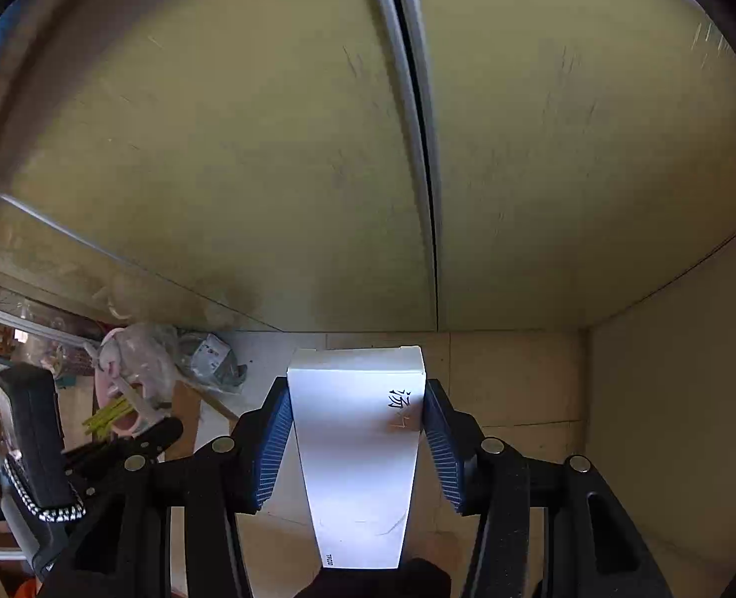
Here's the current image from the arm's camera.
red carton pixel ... No red carton in this image.
extra depth of the surface at (532, 375) over the white carton near (358, 459) (centimetres) ... 43.5
